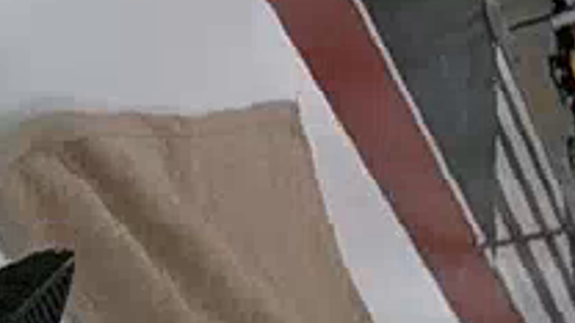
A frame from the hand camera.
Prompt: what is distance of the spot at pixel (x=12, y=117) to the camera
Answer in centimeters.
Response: 31.2 cm from the camera.

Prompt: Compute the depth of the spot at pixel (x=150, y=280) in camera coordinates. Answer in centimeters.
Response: 34.1 cm from the camera.

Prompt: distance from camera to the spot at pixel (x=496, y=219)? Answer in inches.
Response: 173.3 in from the camera.

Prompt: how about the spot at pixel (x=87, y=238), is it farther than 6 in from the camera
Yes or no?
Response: Yes.

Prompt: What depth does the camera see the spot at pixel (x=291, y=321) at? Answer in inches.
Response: It's about 17.8 in away.

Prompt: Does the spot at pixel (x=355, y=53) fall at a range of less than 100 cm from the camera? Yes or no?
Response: No.

